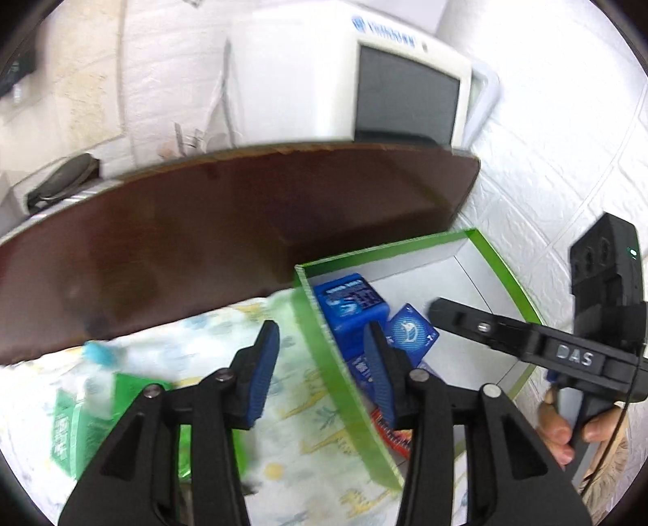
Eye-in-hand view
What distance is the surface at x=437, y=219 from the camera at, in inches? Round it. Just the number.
12
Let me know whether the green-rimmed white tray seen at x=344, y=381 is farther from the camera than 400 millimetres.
no
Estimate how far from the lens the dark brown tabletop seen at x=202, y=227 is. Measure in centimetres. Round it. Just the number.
14
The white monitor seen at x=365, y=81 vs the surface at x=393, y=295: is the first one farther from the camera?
no
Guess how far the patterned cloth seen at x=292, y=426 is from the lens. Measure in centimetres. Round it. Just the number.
18
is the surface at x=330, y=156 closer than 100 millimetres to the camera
no
